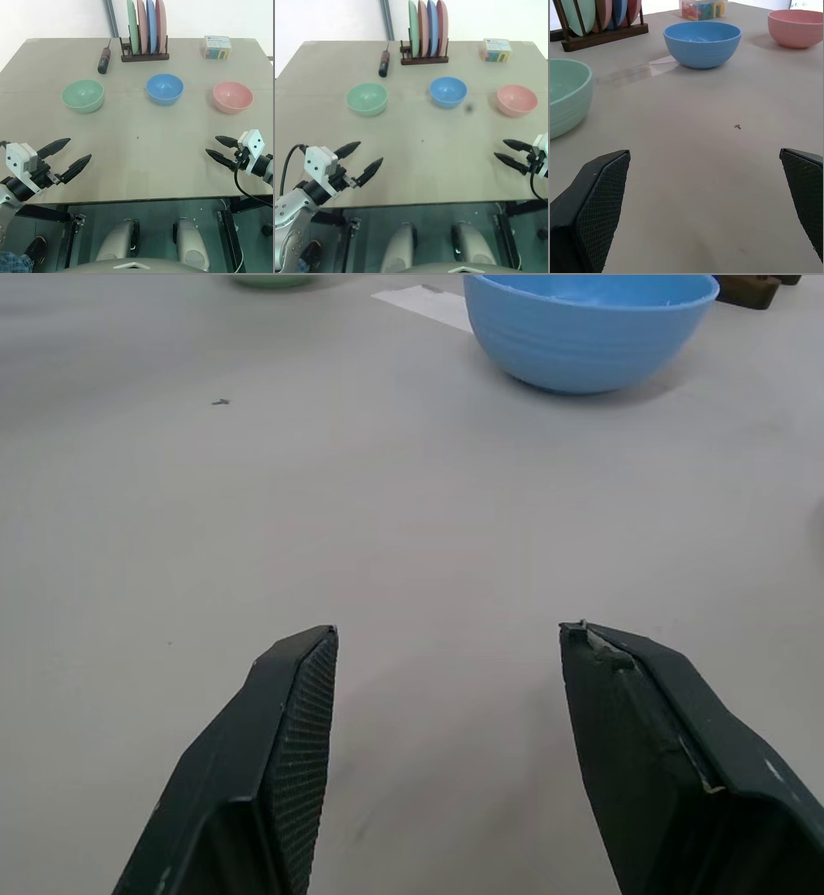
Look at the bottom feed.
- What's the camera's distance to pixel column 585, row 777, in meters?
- Around 0.087 meters.
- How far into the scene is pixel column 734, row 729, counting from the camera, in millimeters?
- Around 62 millimeters.
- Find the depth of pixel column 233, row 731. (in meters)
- Around 0.066 meters.
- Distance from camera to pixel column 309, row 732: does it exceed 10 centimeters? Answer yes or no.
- No.
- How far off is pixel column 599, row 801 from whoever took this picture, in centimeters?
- Around 8.0 centimeters.
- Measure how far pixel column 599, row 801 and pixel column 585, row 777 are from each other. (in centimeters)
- Around 0.7 centimeters.
